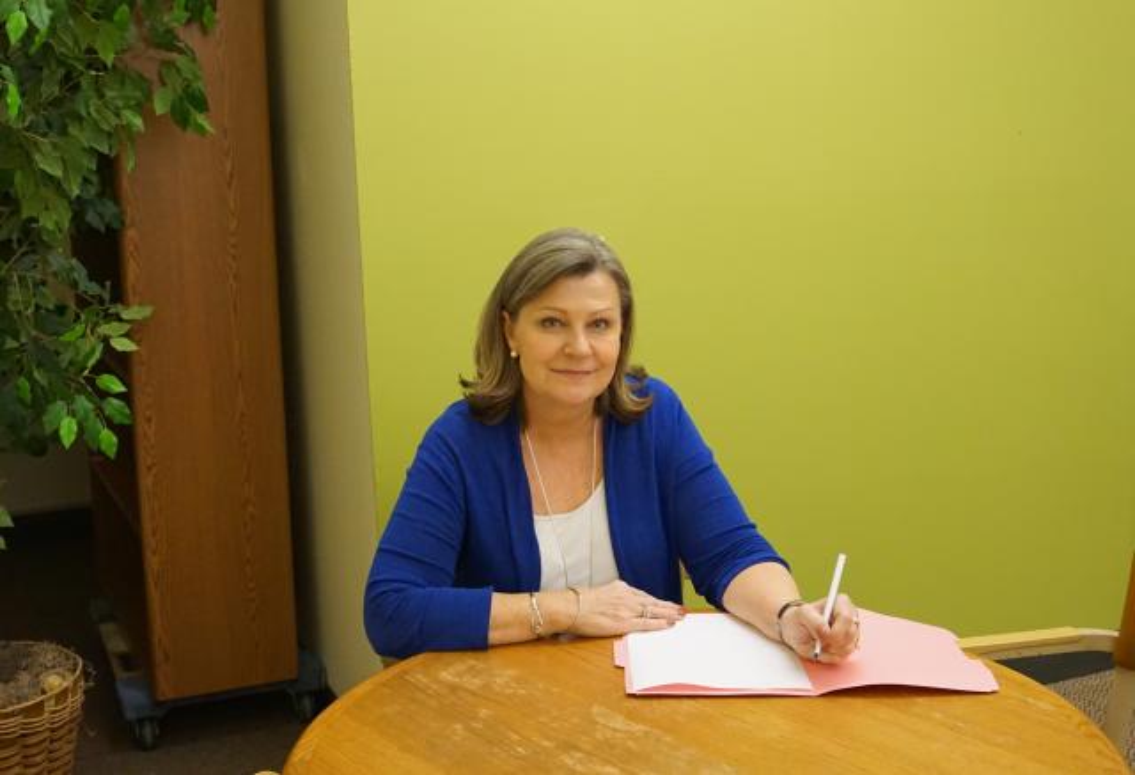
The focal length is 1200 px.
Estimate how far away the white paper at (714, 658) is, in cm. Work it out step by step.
Edge pixels: (617, 655), (795, 655)
Real size ~ 24.5 cm
Size in pixels = 795 - 617 = 178 px
Depth = focal length * real size / size in pixels = 1200 * 24.5 / 178 = 165.2 cm
